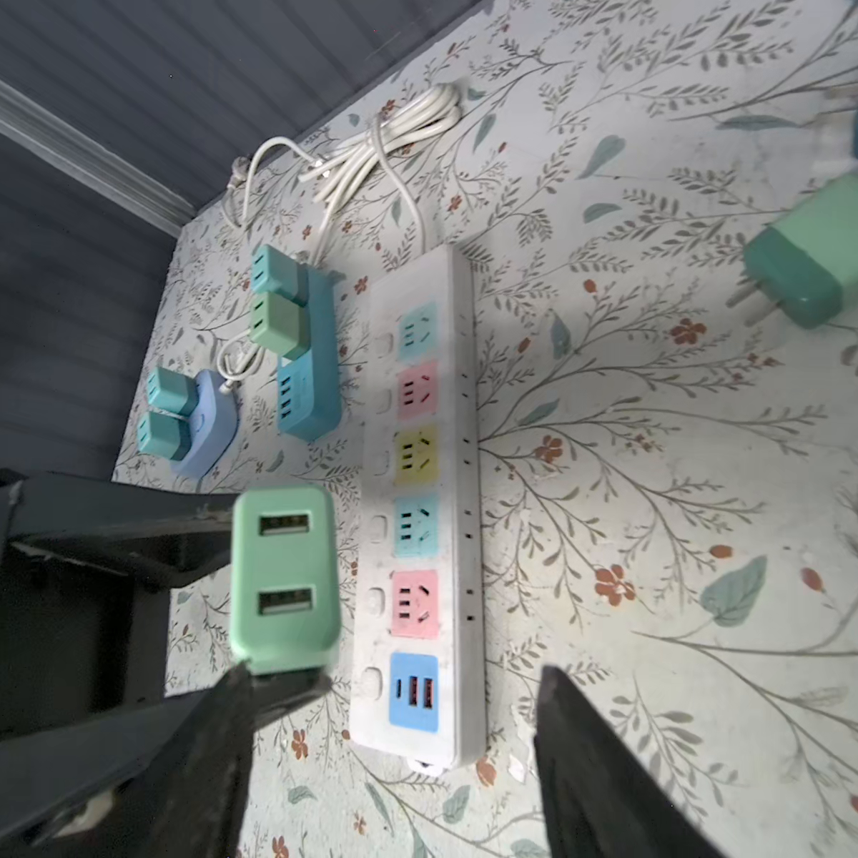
> Provide the 3D position vector of the mint-green USB charger plug in the camera's frame, axes x right, y down, z forward, in mm.
(-27, 36, 115)
> Along the camera axes (x right, y down, z forward), how far is the white power strip from the camera in each direction? Give signed values in mm.
(44, -1, 307)
